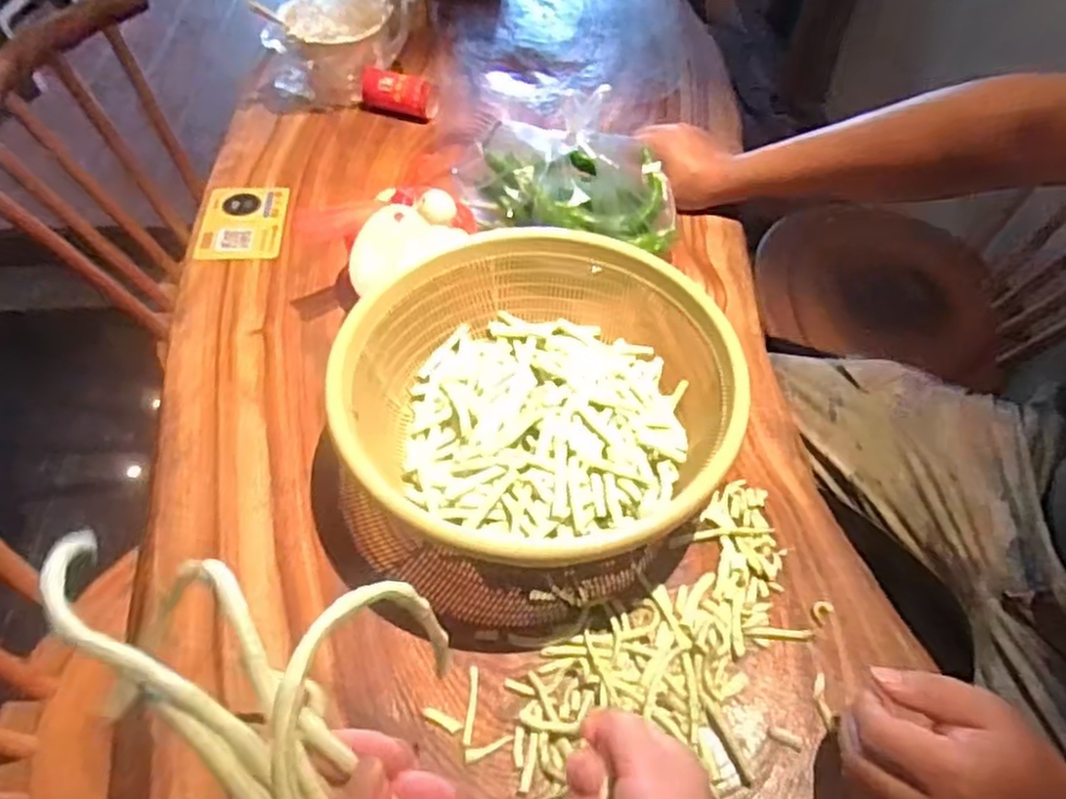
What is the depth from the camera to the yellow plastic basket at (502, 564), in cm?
62.0
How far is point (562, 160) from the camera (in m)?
0.724
